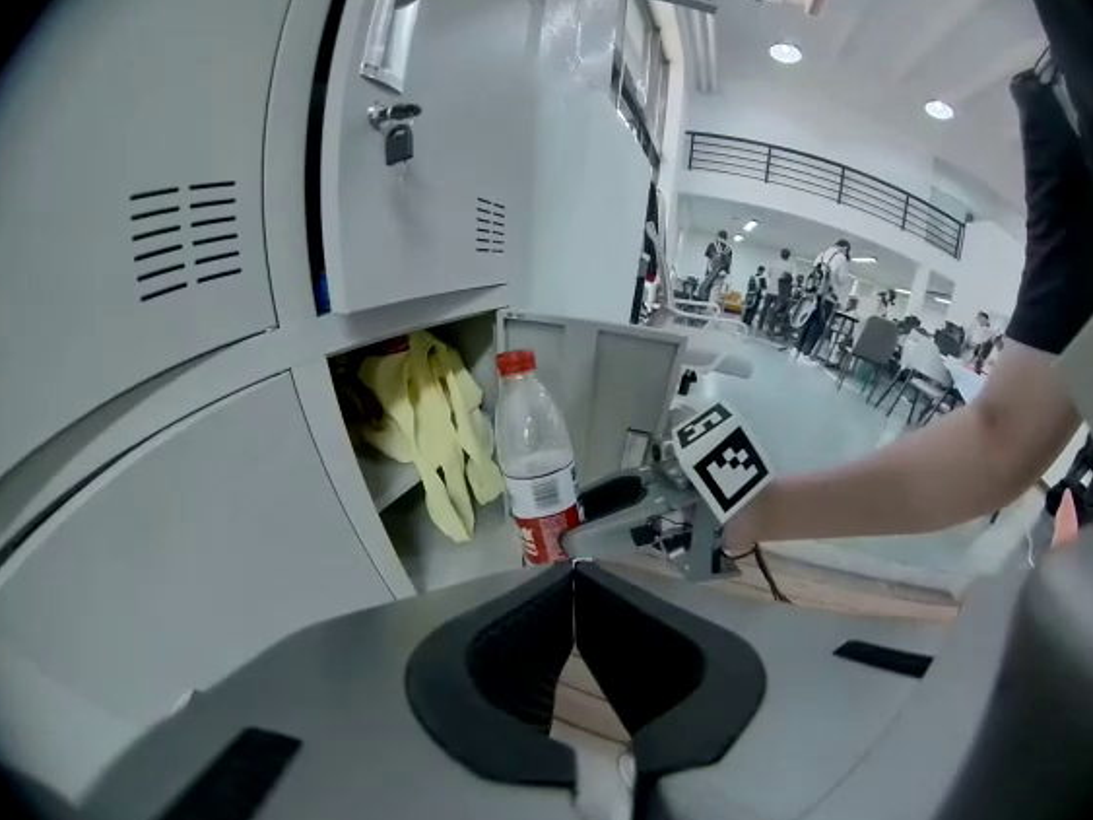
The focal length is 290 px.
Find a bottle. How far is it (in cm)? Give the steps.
Location: (532, 434)
Edge pixels: (499, 464), (571, 447)
Apparent size = √((571 - 499)² + (464 - 447)²) = 74 px
Real size ≈ 6.3 cm
Depth = focal length · real size / apparent size = 290 · 6.3 / 74 = 24.7 cm
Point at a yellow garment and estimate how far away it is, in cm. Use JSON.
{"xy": [428, 397], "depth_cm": 41.7}
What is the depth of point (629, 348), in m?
0.370
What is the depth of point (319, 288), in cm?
17.4
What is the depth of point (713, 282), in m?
4.010
